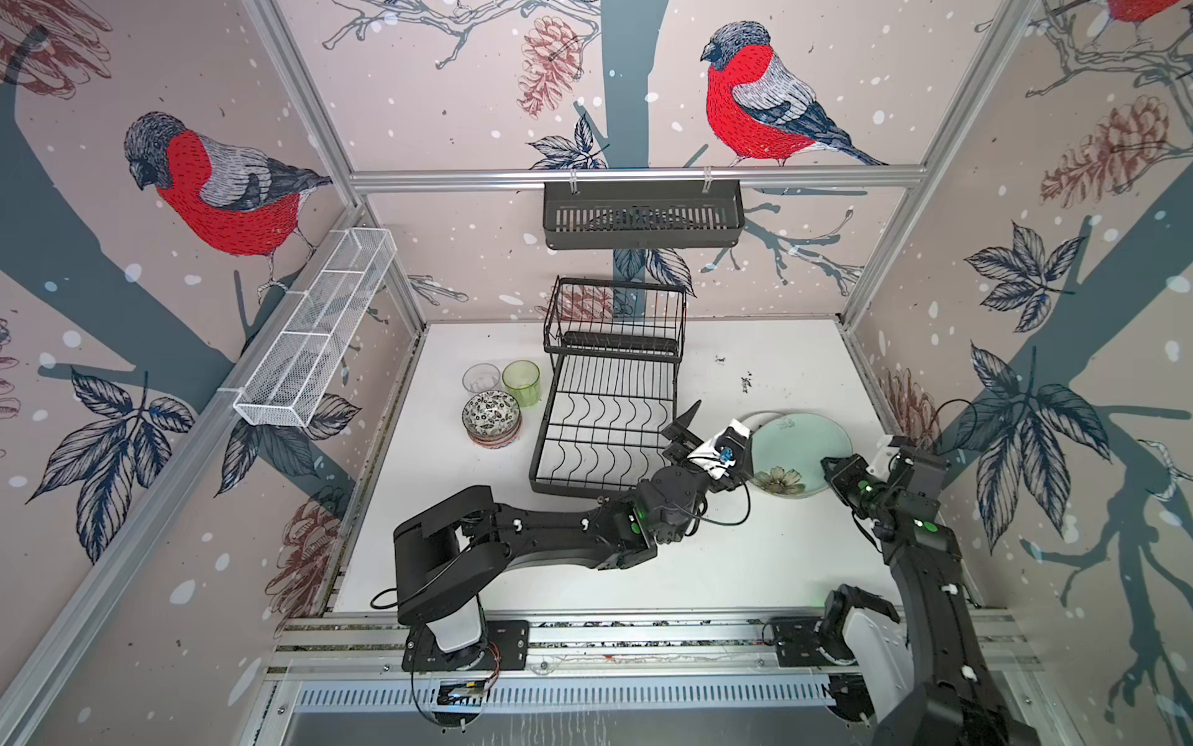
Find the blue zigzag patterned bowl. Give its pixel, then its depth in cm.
(506, 444), 95.0 cm
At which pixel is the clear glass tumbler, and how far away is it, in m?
(488, 377), 1.057 m
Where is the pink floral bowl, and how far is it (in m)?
(496, 413), 0.991 m
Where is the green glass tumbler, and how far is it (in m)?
(520, 376), 1.023 m
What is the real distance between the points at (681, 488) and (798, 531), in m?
0.46
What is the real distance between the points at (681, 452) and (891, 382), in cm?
72.6
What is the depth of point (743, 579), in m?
0.85
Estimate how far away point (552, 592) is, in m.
0.80
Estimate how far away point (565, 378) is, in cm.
108.1
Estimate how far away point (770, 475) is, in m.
0.87
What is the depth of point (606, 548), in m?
0.55
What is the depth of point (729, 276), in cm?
117.5
